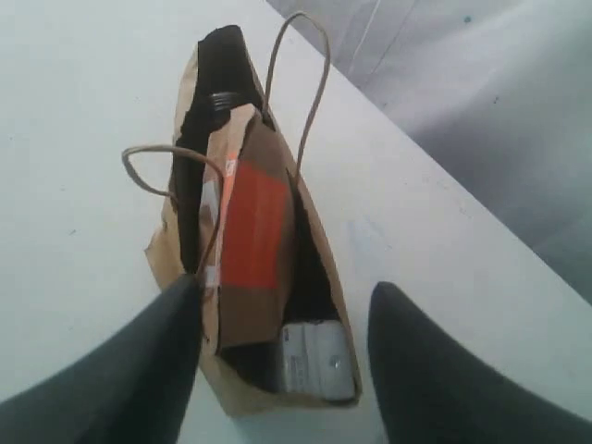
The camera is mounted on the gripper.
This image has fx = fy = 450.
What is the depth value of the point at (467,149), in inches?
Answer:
Roughly 29.9 in from the viewpoint.
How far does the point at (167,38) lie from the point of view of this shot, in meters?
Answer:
0.713 m or so.
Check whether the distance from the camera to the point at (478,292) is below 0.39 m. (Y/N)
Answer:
N
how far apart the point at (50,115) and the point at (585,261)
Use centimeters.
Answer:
The distance is about 81.6 cm.
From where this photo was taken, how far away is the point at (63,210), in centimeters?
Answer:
Estimated at 54.9 cm.
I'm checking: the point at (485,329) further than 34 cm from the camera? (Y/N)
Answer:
Y
